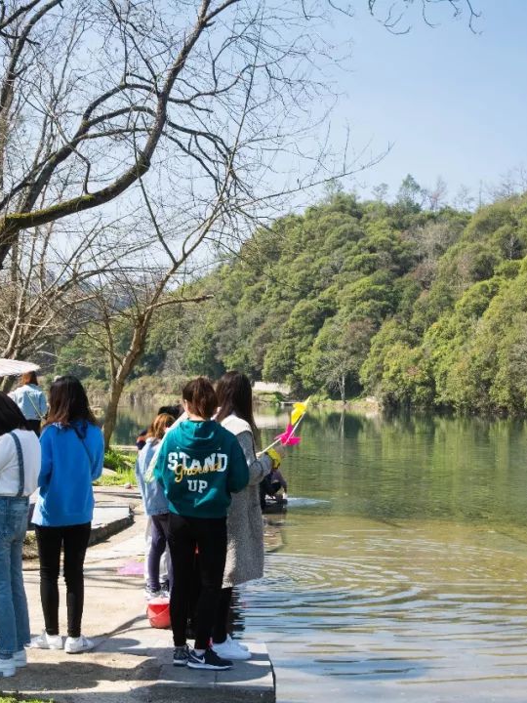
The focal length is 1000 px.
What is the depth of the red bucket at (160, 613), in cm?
677.3
